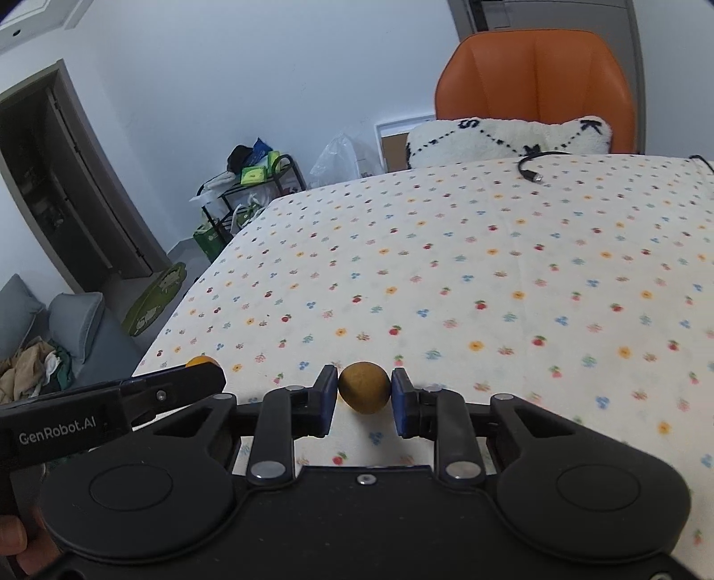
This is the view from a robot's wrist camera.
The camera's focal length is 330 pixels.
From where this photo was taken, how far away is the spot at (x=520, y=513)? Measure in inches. About 1.6 inches.
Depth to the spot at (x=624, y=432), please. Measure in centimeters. About 11.2 centimeters.
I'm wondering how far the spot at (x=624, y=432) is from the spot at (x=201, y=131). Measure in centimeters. About 222.9 centimeters.
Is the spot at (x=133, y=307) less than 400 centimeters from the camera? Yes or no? Yes.
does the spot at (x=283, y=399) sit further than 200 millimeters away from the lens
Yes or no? No.
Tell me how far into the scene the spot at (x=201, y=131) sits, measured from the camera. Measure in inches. About 66.8 inches.
